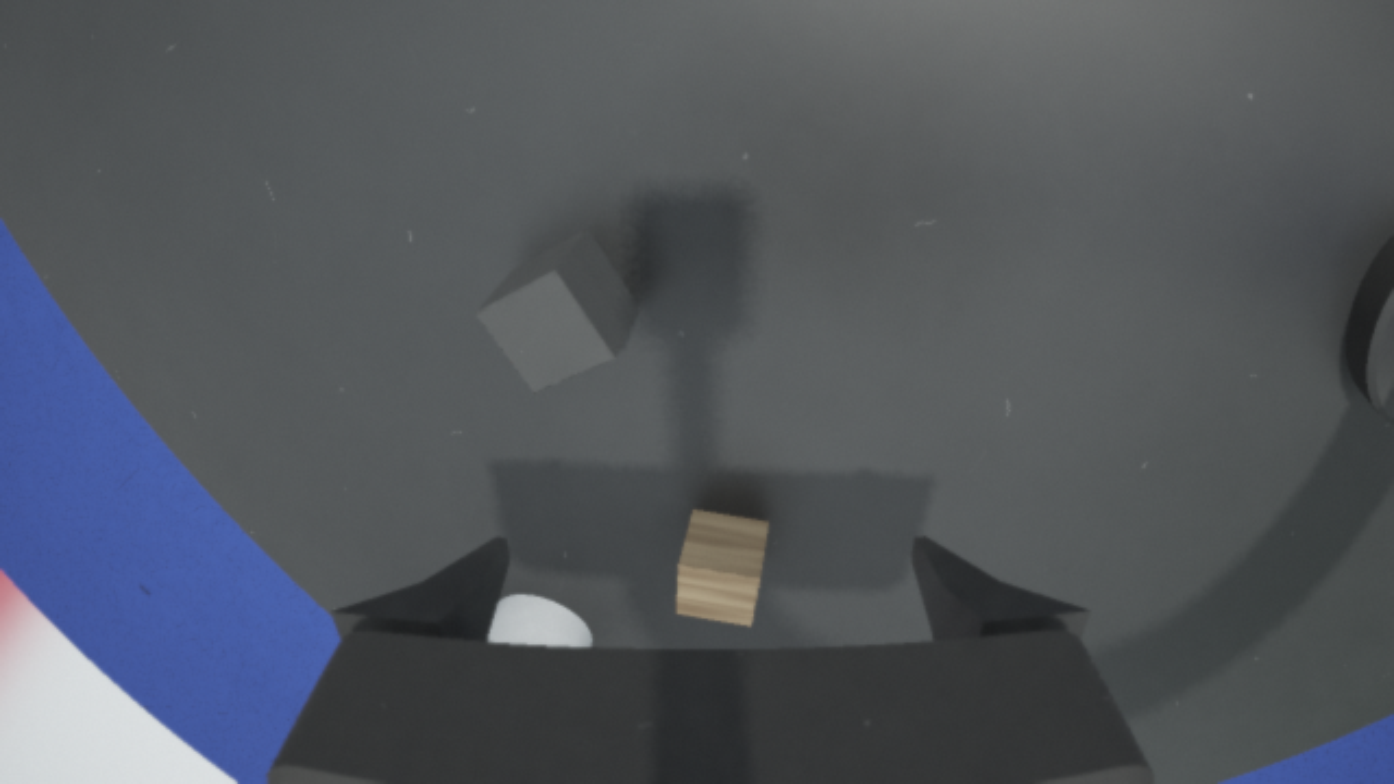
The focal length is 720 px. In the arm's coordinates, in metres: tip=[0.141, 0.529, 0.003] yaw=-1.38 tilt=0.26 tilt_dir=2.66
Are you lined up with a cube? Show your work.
Cube: pixel (722, 567)
Spot straight below the gripper: (750, 370)
Gap right in the image ≈ -0.006 m
Gap up in the image ≈ -0.073 m
Image right, in the arm's axes = (cos(yaw), sin(yaw)) = (cos(-1.38), sin(-1.38)) = (0.190, -0.982)
Image up, in the arm's axes = (-sin(yaw), cos(yaw)) = (0.982, 0.190)
Move = gap right × image right + gap up × image up = -0.006 × (0.190, -0.982) + (-0.073) × (0.982, 0.190) = (-0.073, -0.008) m
New position = tip + move = (0.141, 0.529) + (-0.073, -0.008) = (0.068, 0.521) m
Length of the move = √((-0.073)² + (-0.008)²) = 0.073 m
Lined up (within 0.02 m)? 0.073 ≥ 0.02, so no
